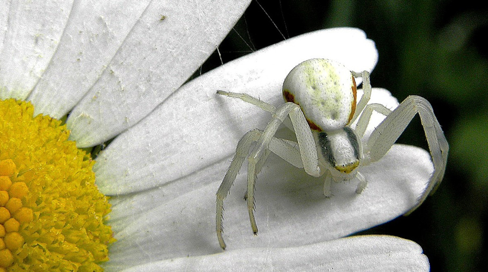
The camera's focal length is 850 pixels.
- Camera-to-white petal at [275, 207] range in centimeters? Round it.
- 5 centimetres.
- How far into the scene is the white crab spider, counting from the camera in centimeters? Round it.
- 6 centimetres.
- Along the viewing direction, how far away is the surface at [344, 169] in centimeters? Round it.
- 5 centimetres.
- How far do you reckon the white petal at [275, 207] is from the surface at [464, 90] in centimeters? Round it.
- 2 centimetres.
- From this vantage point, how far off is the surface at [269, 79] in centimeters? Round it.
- 6 centimetres.
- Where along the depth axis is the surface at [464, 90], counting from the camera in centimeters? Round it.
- 7 centimetres.
